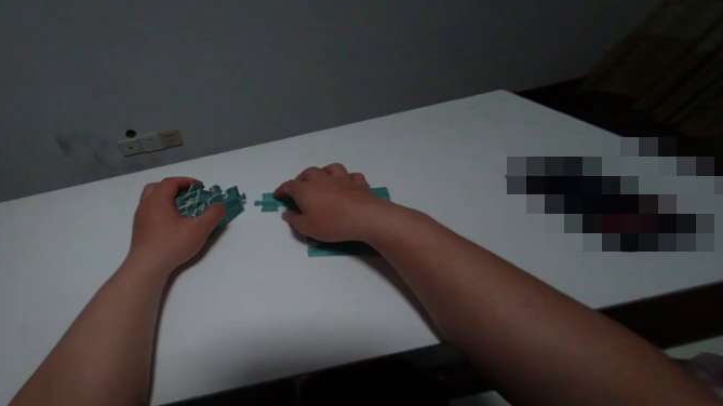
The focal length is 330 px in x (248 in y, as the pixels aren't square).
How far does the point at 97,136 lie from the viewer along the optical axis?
3.313 feet

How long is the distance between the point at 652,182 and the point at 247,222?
0.394 m

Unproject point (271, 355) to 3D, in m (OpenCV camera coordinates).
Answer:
(-0.070, 0.174, 0.264)

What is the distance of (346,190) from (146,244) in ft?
0.676

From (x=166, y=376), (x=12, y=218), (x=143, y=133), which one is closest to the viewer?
(x=166, y=376)

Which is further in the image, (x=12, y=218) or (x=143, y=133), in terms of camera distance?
(x=143, y=133)

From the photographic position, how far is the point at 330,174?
1.314ft

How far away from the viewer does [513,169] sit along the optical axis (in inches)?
19.74

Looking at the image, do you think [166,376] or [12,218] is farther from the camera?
[12,218]

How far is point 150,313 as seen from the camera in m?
0.249

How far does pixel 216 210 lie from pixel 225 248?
0.195 feet

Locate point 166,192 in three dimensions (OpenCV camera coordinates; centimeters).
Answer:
(-19.9, -2.2, 32.2)

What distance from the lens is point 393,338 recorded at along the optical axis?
30.3 cm

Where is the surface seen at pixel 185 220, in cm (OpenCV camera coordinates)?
(-17.3, 1.8, 31.3)

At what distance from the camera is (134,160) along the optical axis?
1115 millimetres

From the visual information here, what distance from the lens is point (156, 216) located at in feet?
0.981

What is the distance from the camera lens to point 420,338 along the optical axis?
30.9 cm

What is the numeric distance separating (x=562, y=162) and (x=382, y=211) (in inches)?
9.62

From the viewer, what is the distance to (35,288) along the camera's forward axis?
0.280 m

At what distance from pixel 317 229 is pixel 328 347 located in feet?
0.485

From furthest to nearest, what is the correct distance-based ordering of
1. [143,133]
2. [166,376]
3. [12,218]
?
[143,133] > [12,218] > [166,376]

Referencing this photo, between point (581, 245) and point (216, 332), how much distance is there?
39.7 cm
